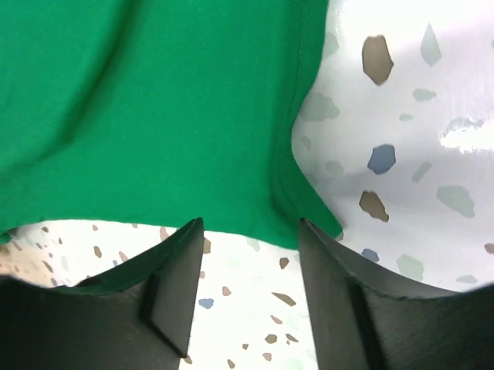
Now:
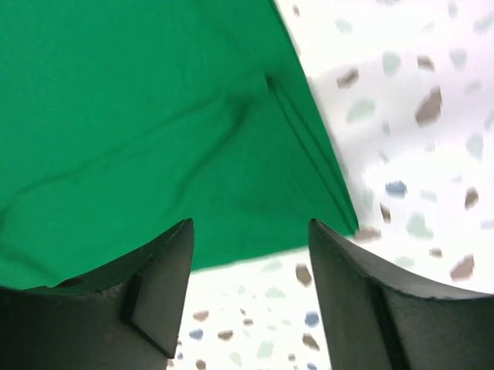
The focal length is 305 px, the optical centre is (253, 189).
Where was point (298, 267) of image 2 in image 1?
[368, 41]
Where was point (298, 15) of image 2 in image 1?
out of view
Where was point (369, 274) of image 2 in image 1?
on the gripper
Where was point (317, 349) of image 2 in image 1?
[385, 222]
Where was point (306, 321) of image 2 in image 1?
[371, 165]
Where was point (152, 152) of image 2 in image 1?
out of view
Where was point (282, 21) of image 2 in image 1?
out of view
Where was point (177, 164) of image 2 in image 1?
out of view
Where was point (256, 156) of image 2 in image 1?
out of view
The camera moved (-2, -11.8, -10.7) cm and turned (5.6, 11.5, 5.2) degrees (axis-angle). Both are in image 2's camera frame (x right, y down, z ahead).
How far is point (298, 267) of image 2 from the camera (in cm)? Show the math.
Same point in image 1: (368, 41)
Lens distortion: small
Without the rotation = (368, 41) rotated by (-5.6, -11.5, -5.2) degrees = (288, 76)
Disparity in y = 76 - 267 = -191 px
Pixels from centre = 76 - 189 = -113 px
Depth = (focal length * move down - pixels from centre * move ahead) / disparity = (305 * (-11.8) - (-113) * (-10.7)) / (-191) = (-3599 - 1209.1) / (-191) = -4808.1 / (-191) = 25.2 cm
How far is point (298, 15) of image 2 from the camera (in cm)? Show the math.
Same point in image 1: out of view, so can't triangulate
Depth ≈ 18.9 cm
